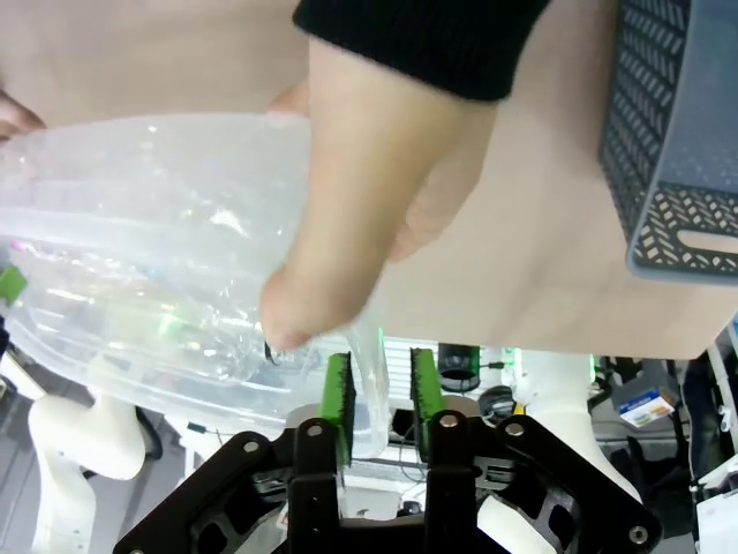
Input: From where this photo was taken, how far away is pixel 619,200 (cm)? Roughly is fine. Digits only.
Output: 27
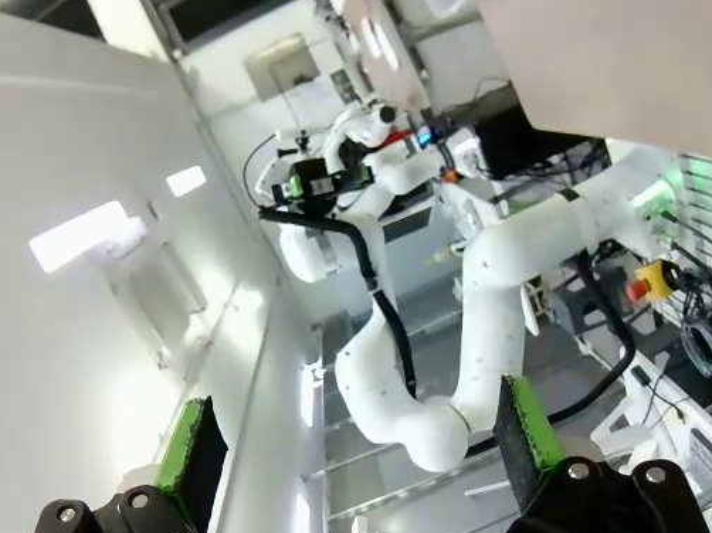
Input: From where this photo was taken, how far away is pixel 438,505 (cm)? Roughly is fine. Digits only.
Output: 341
